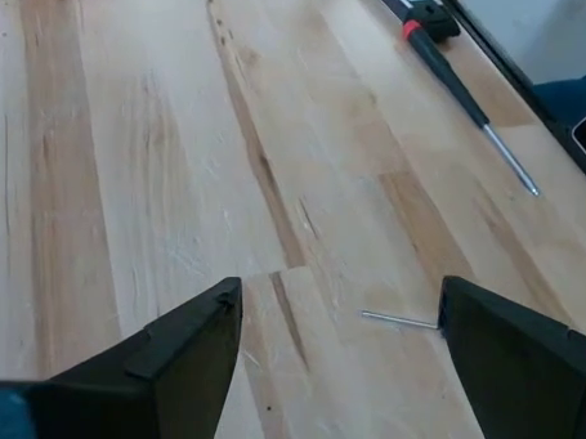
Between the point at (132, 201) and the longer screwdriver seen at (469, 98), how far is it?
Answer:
243 mm
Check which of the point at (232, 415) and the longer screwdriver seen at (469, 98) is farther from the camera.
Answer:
the longer screwdriver seen at (469, 98)
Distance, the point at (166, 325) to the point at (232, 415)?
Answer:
102 mm
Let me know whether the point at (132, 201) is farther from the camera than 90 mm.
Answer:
yes
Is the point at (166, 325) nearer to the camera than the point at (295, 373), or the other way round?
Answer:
the point at (166, 325)
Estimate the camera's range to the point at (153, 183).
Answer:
212 mm
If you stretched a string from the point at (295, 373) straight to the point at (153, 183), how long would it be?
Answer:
115 mm
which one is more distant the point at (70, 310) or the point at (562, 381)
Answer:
the point at (70, 310)
